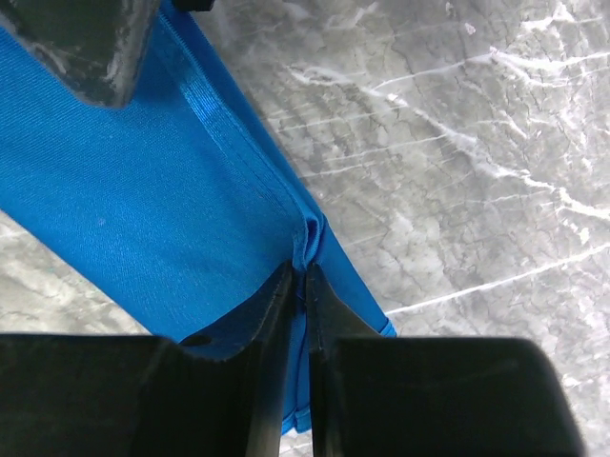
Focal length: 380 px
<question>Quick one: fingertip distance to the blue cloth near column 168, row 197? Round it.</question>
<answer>6 cm.</answer>
